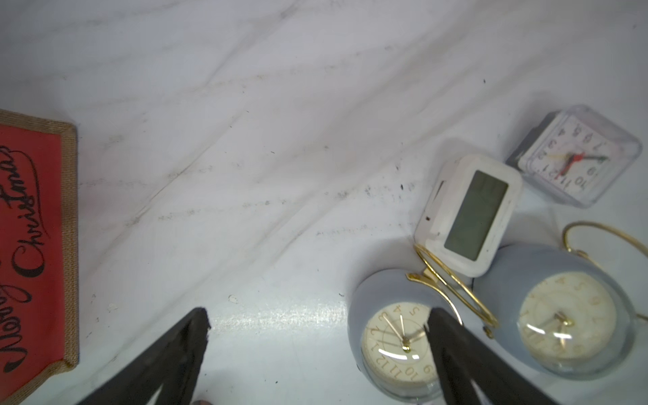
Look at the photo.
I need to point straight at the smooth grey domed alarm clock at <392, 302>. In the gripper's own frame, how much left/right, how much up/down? 2.2 inches right, 2.2 inches down
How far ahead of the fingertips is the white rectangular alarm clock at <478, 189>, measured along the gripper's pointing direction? 4.1 inches
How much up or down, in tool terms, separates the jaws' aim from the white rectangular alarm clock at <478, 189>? 0.4 inches up
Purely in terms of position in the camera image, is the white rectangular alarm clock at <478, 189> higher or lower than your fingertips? Higher
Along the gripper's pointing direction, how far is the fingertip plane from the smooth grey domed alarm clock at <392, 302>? 2.2 inches
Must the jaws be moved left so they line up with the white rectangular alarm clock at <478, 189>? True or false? False
